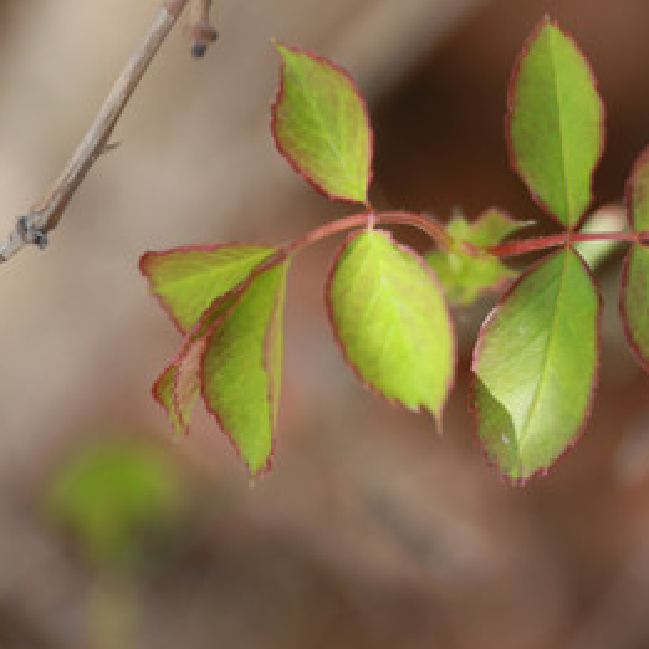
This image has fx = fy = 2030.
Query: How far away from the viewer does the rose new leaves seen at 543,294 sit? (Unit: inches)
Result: 7
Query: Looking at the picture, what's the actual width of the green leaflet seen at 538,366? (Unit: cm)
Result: 1
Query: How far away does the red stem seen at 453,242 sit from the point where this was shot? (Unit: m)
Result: 0.18
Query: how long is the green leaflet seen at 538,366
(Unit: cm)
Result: 2
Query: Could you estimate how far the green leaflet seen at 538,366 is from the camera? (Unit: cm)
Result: 17
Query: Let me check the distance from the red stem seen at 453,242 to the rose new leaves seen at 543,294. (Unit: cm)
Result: 1
